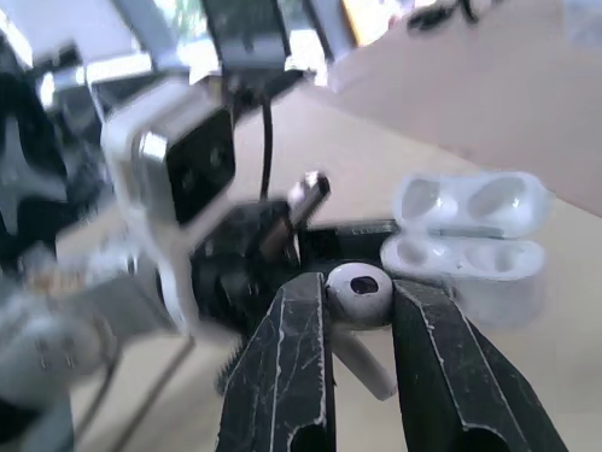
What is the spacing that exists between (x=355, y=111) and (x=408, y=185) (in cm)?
40.5

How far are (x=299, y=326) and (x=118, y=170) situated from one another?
0.130 meters

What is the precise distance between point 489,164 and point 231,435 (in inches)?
14.55

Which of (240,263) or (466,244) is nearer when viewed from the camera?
(466,244)

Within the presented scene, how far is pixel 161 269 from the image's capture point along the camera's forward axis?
0.211 m

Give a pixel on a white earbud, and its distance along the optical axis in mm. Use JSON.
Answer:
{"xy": [357, 295], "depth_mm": 95}

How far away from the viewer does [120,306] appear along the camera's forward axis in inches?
9.52

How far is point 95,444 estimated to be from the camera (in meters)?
0.328

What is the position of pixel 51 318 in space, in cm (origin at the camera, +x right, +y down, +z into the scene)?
(-12.6, 4.7, 24.2)

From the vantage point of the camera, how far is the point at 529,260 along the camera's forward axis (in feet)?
0.420

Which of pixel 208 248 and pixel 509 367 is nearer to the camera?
pixel 509 367

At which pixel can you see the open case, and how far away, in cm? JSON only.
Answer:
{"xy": [468, 240], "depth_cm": 14.4}

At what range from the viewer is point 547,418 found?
58 mm

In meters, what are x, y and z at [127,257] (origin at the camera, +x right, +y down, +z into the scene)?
(-0.083, 0.015, 0.230)

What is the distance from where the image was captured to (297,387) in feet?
0.203

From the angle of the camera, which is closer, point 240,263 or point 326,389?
point 326,389

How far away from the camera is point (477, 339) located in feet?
0.228

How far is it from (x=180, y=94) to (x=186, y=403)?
0.221m

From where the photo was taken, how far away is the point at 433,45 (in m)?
0.596
